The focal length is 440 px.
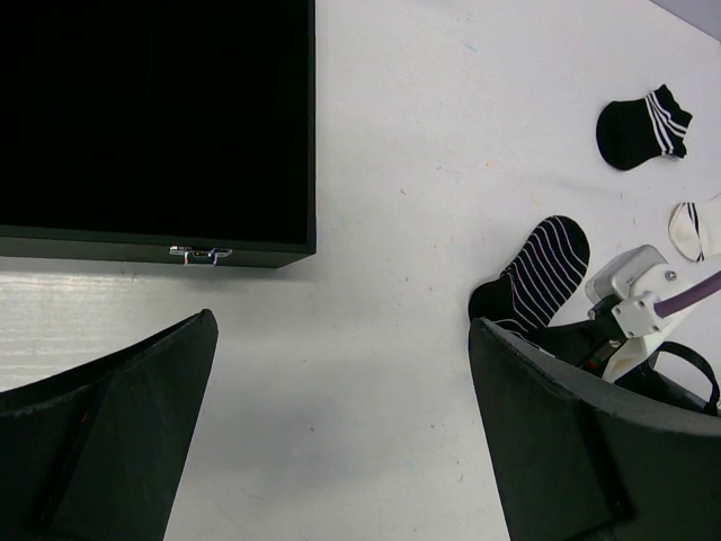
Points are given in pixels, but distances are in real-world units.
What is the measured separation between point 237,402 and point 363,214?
17.3cm

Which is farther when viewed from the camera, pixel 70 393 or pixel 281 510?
pixel 281 510

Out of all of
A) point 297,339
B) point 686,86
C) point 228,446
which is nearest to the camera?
point 228,446

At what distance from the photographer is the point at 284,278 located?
12.87 inches

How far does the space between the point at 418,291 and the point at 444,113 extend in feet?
0.563

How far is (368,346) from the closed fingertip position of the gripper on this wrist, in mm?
208

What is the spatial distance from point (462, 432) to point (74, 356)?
303 millimetres

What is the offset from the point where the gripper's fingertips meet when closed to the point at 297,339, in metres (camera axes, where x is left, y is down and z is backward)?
(0.039, 0.031, -0.178)

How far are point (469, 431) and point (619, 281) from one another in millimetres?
208

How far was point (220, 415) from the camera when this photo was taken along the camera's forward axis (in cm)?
29.6

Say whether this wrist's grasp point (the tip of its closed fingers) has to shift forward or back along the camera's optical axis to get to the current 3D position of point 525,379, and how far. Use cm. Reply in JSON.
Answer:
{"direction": "back", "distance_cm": 4.9}

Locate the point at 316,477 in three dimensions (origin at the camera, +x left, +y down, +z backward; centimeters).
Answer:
(3.1, 15.0, -32.2)

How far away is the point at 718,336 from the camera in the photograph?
0.599m

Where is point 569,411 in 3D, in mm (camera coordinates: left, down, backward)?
(-38, 25, -80)

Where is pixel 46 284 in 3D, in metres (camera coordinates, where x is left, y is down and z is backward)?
(0.185, 0.007, -0.259)

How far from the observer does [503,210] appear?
1.429 ft

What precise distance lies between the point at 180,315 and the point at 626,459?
27.7cm

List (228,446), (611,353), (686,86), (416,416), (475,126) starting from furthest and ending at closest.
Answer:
(686,86) > (475,126) > (416,416) > (228,446) > (611,353)

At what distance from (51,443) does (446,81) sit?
428mm

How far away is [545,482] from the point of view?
8.9 cm

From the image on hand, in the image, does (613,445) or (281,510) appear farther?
(281,510)

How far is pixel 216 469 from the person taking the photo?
0.292 metres

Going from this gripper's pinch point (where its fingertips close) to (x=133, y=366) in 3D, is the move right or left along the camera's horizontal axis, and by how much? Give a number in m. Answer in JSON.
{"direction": "left", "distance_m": 0.044}

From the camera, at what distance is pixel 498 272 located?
424mm

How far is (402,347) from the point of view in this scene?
367 millimetres

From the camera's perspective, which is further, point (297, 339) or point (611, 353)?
point (297, 339)

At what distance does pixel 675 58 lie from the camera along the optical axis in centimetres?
62.2
